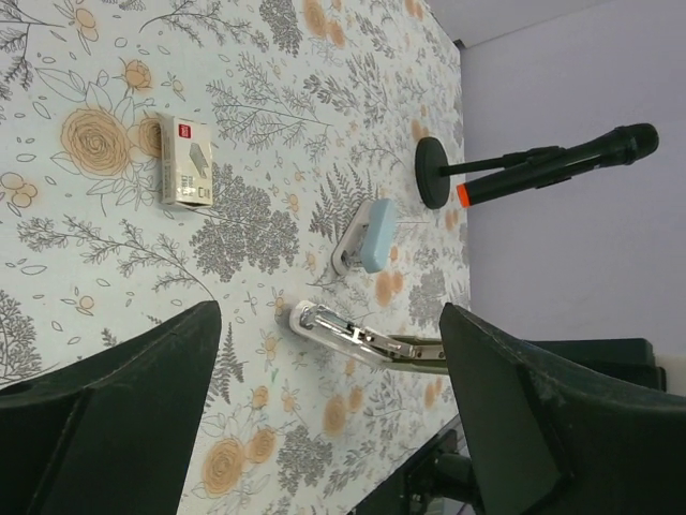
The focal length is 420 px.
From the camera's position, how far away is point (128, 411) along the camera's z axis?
8.4cm

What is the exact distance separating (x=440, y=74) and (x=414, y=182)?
25.7 cm

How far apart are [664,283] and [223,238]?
0.750 m

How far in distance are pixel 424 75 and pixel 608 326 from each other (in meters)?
0.546

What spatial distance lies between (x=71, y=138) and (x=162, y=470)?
0.672 feet

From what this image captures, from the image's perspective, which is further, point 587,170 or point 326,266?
point 587,170

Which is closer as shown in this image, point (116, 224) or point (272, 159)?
point (116, 224)

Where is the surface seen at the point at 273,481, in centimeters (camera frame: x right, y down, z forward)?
(-5.1, 18.5, 35.2)

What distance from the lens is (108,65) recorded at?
251 millimetres

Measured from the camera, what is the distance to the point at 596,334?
0.755m

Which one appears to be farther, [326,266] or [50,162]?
[326,266]

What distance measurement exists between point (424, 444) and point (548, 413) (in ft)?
1.982

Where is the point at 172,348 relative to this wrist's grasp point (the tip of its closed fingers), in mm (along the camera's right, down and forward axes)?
(-40, 4, -43)

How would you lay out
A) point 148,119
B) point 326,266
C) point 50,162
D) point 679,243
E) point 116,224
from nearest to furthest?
point 50,162
point 116,224
point 148,119
point 326,266
point 679,243

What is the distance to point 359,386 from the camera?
47.3 centimetres

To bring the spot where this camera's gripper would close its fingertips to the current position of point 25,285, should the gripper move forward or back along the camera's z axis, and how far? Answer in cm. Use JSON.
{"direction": "forward", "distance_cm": 6.1}

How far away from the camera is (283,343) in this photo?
370mm

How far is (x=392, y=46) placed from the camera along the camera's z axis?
588 millimetres

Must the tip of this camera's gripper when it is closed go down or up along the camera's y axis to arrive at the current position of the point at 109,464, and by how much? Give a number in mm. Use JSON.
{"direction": "down", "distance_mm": 20}

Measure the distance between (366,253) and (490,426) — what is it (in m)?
0.316

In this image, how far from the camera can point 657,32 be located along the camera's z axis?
0.716 metres

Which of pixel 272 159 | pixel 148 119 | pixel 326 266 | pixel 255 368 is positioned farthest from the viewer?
pixel 326 266

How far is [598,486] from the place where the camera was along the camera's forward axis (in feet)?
0.213

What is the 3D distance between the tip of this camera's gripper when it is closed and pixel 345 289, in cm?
30.9

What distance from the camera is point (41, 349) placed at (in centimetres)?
21.5

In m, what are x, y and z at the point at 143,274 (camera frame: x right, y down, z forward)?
(-0.121, 0.008, 0.264)

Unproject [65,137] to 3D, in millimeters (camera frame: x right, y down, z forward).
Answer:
(-148, -68, 229)
